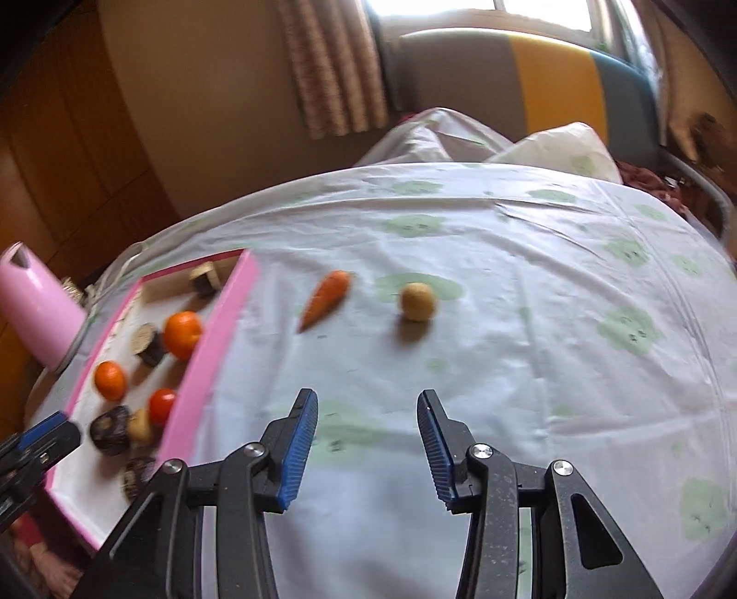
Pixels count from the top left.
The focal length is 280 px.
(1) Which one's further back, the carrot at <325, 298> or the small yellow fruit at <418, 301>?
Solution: carrot
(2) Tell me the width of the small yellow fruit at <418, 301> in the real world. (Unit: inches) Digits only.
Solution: 1.0
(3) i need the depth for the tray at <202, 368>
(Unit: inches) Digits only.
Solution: 6.9
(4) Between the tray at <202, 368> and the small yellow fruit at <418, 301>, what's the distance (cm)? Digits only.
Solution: 15.8
